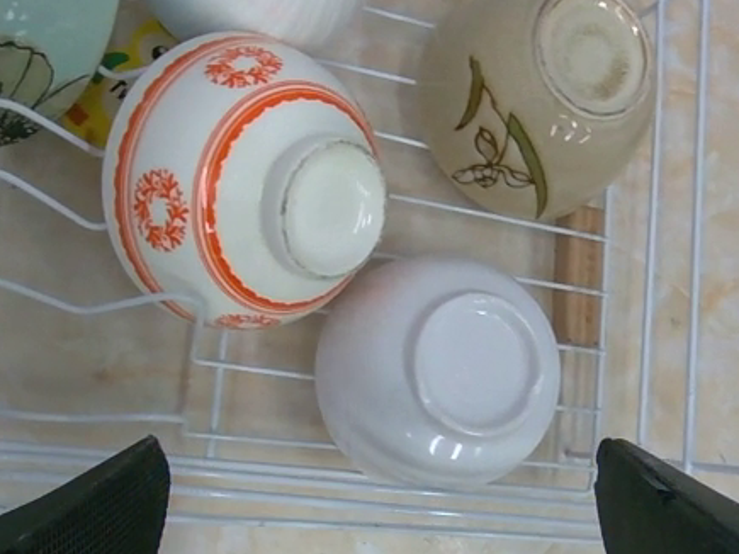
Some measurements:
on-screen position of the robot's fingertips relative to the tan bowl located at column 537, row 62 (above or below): below
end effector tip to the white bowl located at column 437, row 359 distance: 142 millimeters
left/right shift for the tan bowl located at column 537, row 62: 64 millimeters right
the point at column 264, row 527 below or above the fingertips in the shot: below
